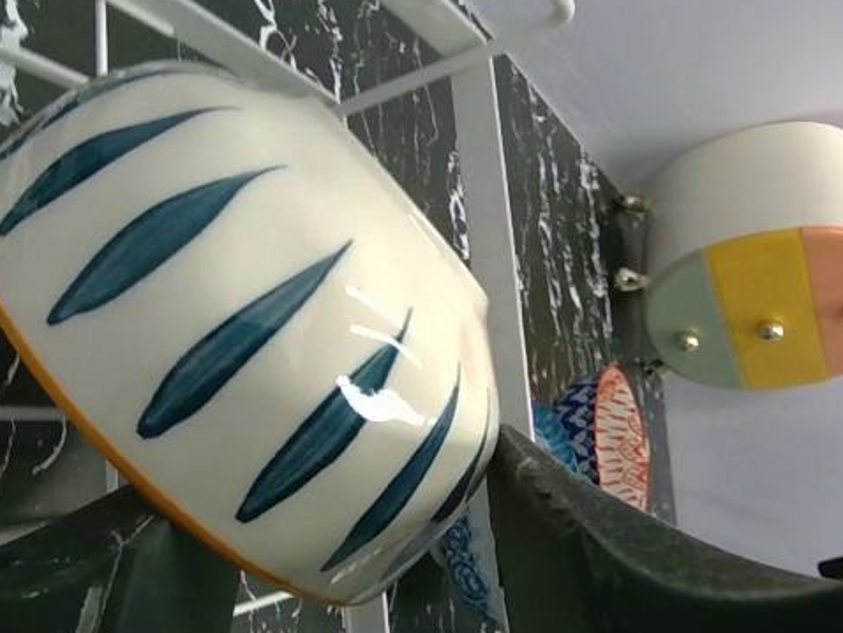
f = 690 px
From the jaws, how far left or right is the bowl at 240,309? left 0.6 inches
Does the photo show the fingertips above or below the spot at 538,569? above
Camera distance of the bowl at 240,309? roughly 3.5 inches
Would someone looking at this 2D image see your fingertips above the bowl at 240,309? no
